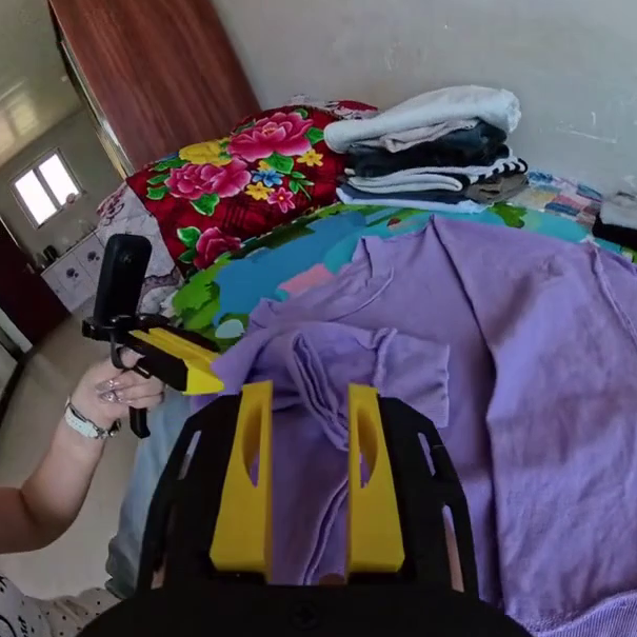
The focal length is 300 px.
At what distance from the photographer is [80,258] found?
349.6cm

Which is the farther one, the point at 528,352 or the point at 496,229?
the point at 496,229

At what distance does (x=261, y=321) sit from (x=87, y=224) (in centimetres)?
494.5

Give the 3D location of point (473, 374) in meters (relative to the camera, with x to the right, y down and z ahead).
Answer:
(0.140, 0.045, 0.245)

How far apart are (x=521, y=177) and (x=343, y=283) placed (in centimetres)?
66.6

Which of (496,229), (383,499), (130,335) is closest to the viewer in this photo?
(383,499)

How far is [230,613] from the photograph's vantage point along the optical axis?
3.3 centimetres

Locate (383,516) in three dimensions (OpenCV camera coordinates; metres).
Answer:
(0.017, 0.047, 0.060)

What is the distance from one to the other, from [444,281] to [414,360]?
6.41 inches

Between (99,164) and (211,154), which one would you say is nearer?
(211,154)

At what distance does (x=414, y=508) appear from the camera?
0.06m

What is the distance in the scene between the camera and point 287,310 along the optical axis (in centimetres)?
43.4

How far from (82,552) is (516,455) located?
2008 mm

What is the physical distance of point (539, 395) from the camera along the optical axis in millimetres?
203

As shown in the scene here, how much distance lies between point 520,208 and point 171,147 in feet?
4.81

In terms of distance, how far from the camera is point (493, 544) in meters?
0.13

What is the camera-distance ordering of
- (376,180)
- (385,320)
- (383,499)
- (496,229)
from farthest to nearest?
(376,180) > (496,229) > (385,320) > (383,499)

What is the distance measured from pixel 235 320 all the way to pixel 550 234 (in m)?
0.59

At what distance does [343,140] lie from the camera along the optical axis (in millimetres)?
725

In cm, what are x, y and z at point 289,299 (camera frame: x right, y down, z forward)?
(-4.6, -3.0, 46.6)

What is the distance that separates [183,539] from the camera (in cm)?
5.0

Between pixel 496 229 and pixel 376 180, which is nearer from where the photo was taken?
pixel 496 229

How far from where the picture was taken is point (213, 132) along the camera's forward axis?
4.423 feet
